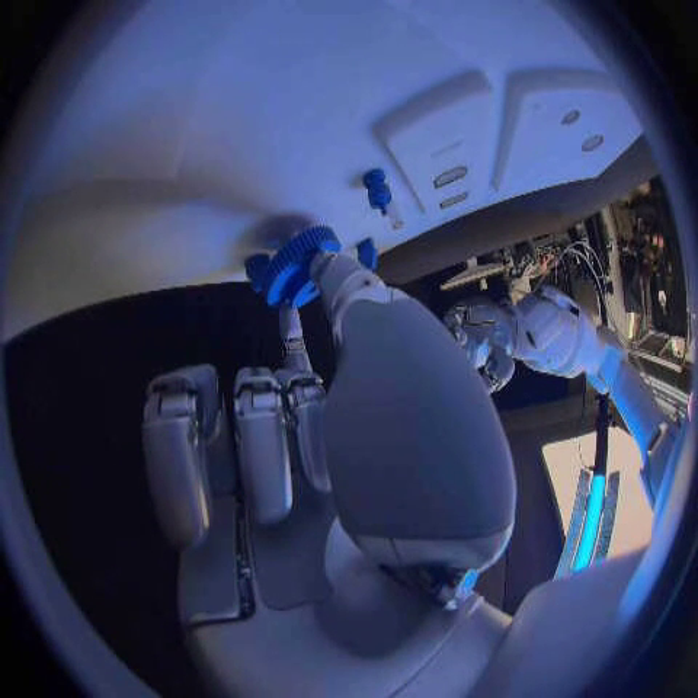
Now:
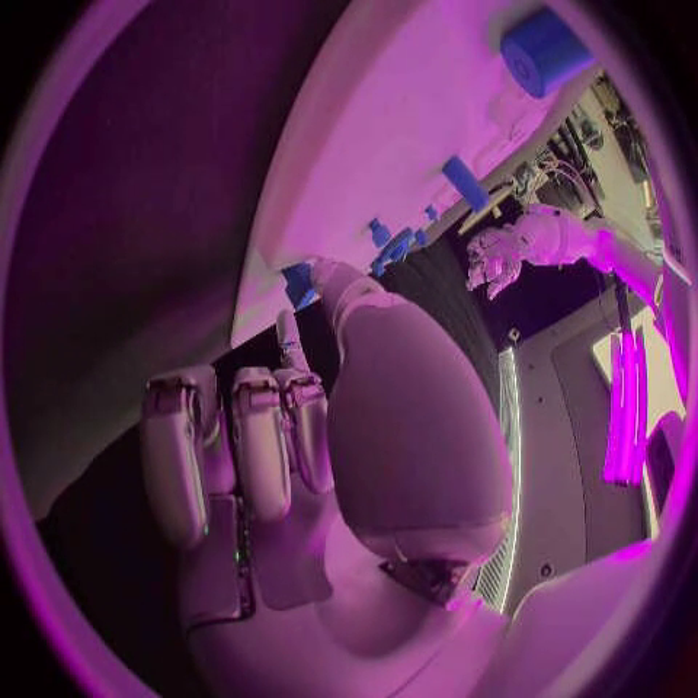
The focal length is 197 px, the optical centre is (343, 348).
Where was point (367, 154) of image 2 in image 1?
out of view
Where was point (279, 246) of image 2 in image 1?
moved
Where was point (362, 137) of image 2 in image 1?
out of view
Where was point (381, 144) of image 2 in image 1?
out of view
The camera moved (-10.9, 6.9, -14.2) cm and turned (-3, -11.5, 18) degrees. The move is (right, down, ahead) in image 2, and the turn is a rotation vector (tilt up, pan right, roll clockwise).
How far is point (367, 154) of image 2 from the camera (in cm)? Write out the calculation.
In image 1: out of view, so can't triangulate
Depth by eye ~ 6.3 cm
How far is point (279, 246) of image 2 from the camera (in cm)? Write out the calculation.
In image 1: it moved, so can't triangulate
Depth by eye ~ 8.0 cm
